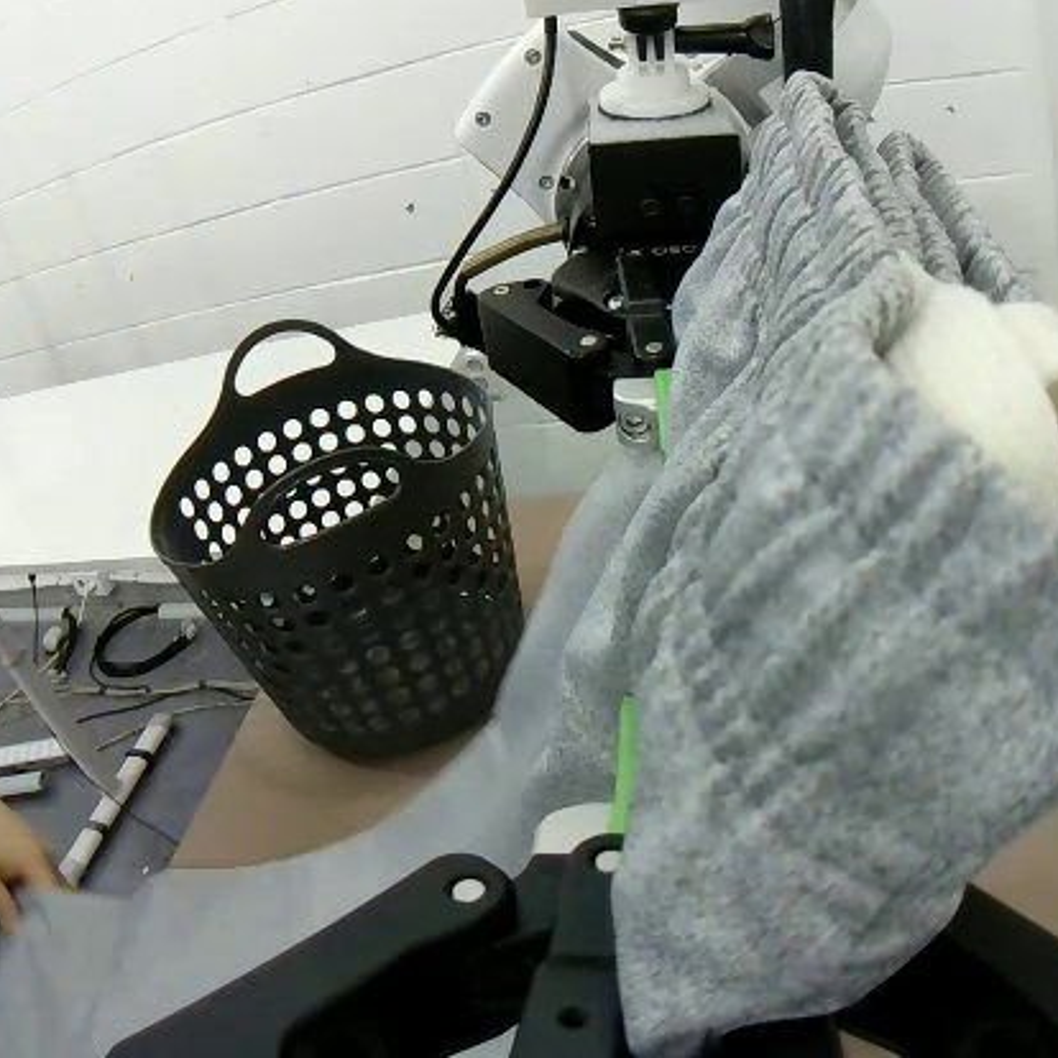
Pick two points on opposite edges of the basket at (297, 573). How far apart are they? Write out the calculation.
True size ≈ 24.7 cm
Edge pixels: (282, 710), (418, 363)
Apparent size = √((418 - 282)² + (710 - 363)²) = 373 px
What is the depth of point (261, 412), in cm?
62.8
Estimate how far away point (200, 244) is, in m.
1.846
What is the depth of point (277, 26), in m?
1.602
